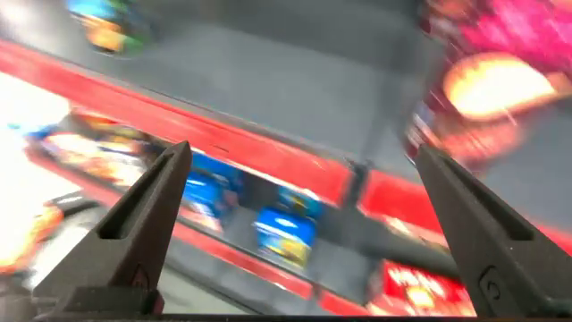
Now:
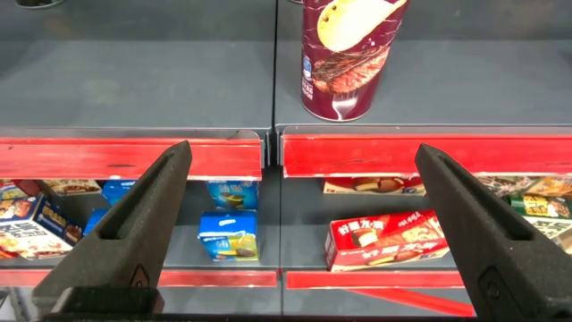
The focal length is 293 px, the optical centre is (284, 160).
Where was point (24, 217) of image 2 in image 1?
[134, 154]
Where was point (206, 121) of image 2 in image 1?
[304, 133]
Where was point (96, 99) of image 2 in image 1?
[218, 84]
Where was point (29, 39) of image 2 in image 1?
[185, 17]
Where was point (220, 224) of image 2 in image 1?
[276, 220]
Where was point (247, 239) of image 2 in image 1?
[298, 245]
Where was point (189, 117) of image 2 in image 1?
[290, 125]
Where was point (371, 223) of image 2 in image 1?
[428, 280]
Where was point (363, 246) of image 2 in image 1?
[412, 302]
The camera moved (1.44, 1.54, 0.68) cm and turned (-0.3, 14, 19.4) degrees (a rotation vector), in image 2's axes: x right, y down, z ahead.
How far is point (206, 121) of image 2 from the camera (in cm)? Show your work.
Same point in image 1: (304, 133)
Lens distortion: small
Without the rotation = (304, 133) rotated by (0.3, -14, -19.4) degrees = (223, 138)
Parallax in x = 223 − 206 = 17 px
Pixels from centre = 223 − 284 = -61 px
Depth = (focal length × move right − pixels from centre × move ahead) ÷ parallax = (293 × 1.44 − (-61) × 0.68) ÷ 17 = (421.92 − (-41.48)) ÷ 17 = 463.4 ÷ 17 = 27.3 cm
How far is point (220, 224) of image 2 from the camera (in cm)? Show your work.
Same point in image 1: (276, 220)
Lens distortion: small
Without the rotation = (276, 220) rotated by (0.3, -14, -19.4) degrees = (225, 232)
Parallax in y = 232 − 224 = 8 px, too small to triangulate
Depth by eye ≈ 53.1 cm
